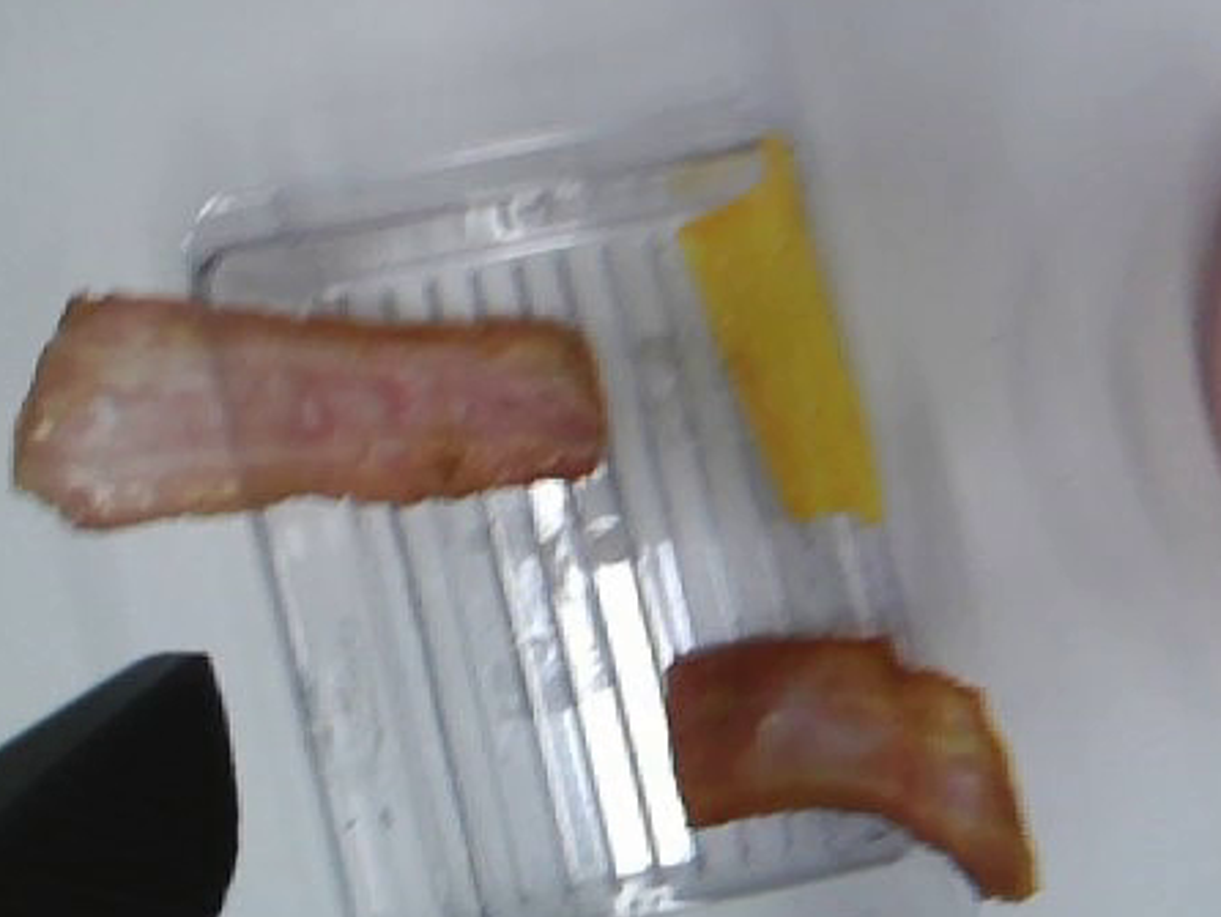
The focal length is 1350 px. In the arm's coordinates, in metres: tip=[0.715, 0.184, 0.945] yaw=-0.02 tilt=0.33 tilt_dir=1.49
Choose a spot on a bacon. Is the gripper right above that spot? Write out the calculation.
Bacon: at (781, 721)
Where the gripper would land: (729, 478)
Gap right in the picture ~ 0.013 m
Gap up in the picture ~ -0.058 m
Picture right, in the arm's axes = (cos(yaw), sin(yaw)) = (cos(-0.02), sin(-0.02)) = (1.000, -0.020)
Picture up, in the arm's axes = (-sin(yaw), cos(yaw)) = (0.020, 1.000)
Move = gap right * picture right + gap up * picture up = 0.013 * (1.000, -0.020) + (-0.058) * (0.020, 1.000) = (0.012, -0.058) m
Goal = tip + move = (0.715, 0.184) + (0.012, -0.058) = (0.727, 0.126) m
Length of the move = sqrt(0.012**2 + (-0.058)**2) = 0.059 m
Lined up (within 0.02 m)? 0.059 >= 0.02, so no
